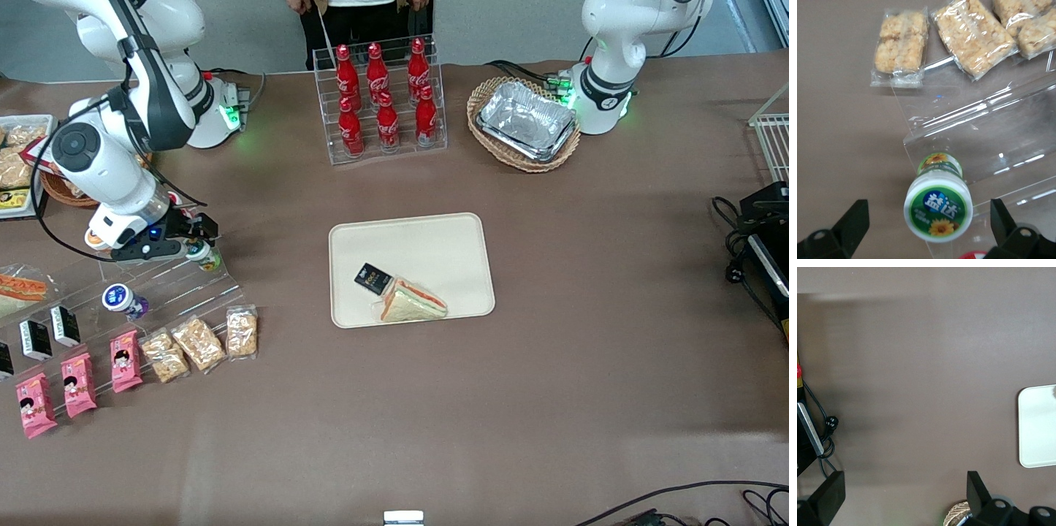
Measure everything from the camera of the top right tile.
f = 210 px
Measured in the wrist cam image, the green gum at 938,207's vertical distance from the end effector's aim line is 0.7 cm down.
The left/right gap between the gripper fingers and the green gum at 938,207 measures 0.5 cm right.
